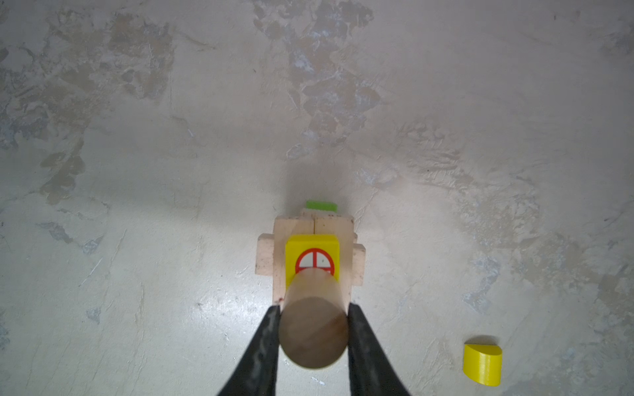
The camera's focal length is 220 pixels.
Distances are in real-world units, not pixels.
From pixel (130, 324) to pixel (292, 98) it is 29cm.
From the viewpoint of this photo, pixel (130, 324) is 24cm away.
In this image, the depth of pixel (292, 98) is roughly 24cm.
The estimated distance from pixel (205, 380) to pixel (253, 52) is 34cm.
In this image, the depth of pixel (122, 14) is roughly 24cm.
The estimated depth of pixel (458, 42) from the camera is 24cm.
